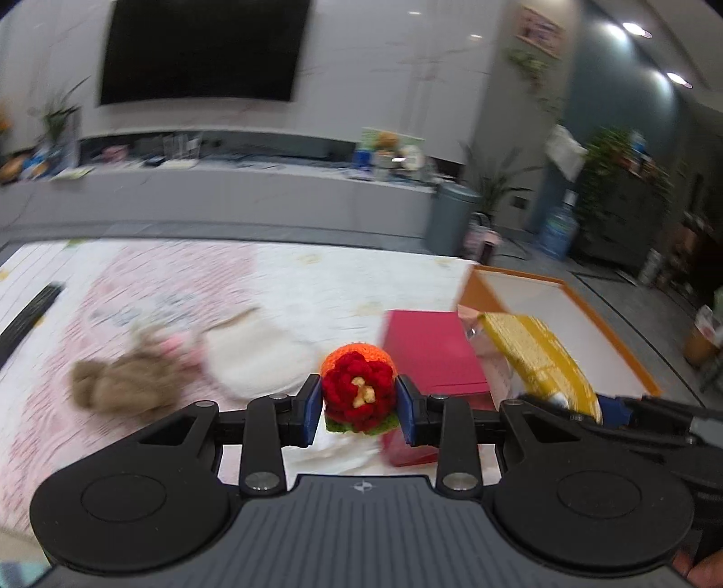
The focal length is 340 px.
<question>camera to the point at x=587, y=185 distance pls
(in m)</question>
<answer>It's roughly 2.155 m from the lens.</answer>
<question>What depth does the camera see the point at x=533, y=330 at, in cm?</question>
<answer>It's roughly 17.8 cm from the lens.</answer>
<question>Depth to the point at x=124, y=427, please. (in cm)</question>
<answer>27.0 cm or so.</answer>
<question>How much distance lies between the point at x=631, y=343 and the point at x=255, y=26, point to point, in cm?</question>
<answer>My estimate is 270.6 cm.</answer>
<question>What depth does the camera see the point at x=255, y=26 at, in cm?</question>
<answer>The depth is 123.0 cm.</answer>
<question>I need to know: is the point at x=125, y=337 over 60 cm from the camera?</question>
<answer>No</answer>
